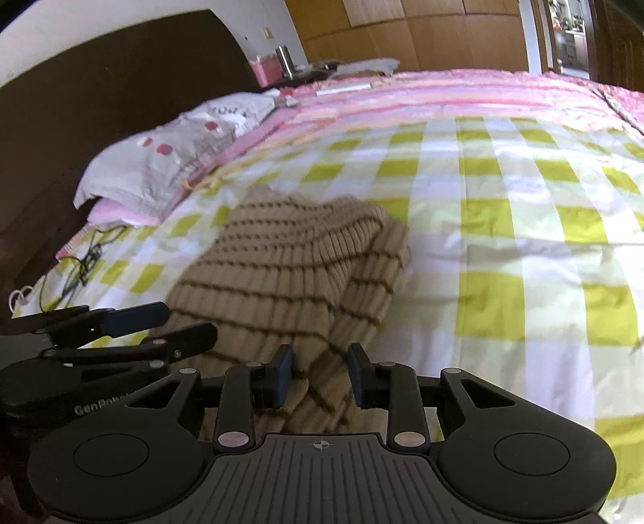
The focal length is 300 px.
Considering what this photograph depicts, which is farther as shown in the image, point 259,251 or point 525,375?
point 259,251

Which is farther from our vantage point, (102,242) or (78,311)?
(102,242)

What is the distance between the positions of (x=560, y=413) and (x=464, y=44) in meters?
2.28

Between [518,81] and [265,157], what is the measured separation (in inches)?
32.66

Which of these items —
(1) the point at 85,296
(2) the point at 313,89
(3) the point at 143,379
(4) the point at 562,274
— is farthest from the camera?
(2) the point at 313,89

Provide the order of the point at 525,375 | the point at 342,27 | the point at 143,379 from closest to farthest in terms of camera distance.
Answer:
1. the point at 143,379
2. the point at 525,375
3. the point at 342,27

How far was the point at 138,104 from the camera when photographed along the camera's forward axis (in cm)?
76.7

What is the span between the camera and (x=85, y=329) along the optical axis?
6.04 inches

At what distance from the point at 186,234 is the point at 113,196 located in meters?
0.25

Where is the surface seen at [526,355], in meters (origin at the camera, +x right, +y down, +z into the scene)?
(0.143, 0.054, 0.169)

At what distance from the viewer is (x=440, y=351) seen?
0.640 ft

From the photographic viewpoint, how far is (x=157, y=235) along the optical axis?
0.47m

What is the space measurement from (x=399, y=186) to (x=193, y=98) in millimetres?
1061

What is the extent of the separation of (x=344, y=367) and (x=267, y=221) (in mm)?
171

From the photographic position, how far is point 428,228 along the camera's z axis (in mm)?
282

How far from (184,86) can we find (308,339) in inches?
47.79

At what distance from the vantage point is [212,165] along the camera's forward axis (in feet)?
2.06

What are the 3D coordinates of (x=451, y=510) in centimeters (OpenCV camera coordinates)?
(2.2, 3.9, 3.6)

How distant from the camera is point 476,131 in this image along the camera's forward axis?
404 millimetres

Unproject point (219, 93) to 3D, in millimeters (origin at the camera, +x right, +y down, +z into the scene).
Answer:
(-451, -809, 1084)

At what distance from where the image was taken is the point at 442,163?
0.36 m

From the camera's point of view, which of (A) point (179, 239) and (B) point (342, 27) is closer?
(A) point (179, 239)

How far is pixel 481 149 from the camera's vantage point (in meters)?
0.36
